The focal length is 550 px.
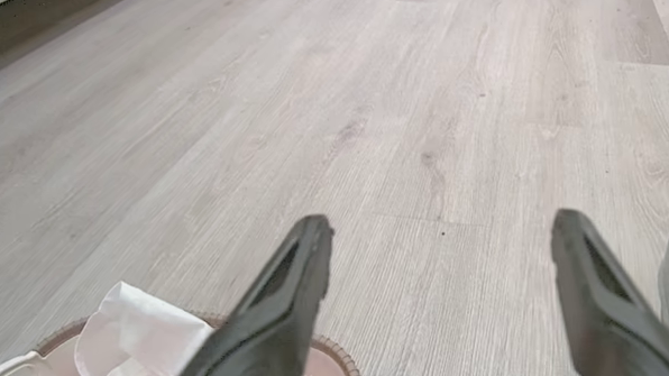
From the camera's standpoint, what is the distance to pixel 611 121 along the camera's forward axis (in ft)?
3.325

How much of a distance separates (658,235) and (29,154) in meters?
1.095

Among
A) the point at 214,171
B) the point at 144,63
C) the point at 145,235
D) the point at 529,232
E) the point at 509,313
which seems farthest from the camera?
the point at 144,63

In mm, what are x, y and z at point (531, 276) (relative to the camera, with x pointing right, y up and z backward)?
(265, -122, -739)

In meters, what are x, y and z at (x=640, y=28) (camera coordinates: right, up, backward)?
(0.800, 0.416, -1.343)

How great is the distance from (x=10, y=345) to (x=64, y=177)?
0.358 metres

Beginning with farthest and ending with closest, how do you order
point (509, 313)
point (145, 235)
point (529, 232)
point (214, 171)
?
1. point (214, 171)
2. point (145, 235)
3. point (529, 232)
4. point (509, 313)

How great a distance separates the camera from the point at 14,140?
1183mm

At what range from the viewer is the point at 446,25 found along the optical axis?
1.458 meters

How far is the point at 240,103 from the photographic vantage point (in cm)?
120.7

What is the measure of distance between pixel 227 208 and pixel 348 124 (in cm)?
29.7

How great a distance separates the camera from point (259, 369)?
0.088 m

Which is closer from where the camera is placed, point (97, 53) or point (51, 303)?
point (51, 303)

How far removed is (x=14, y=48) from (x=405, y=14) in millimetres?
1017

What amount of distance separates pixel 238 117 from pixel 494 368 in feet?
2.404

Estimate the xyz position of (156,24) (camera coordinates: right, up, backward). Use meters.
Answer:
(-0.484, 0.453, -1.623)

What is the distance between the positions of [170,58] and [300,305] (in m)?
1.417

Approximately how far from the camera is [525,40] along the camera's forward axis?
4.376 feet

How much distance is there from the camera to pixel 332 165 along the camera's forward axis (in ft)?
3.264

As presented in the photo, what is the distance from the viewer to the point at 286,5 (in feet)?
5.501

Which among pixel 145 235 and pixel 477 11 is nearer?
pixel 145 235

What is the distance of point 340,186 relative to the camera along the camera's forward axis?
3.097 feet

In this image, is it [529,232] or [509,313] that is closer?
[509,313]
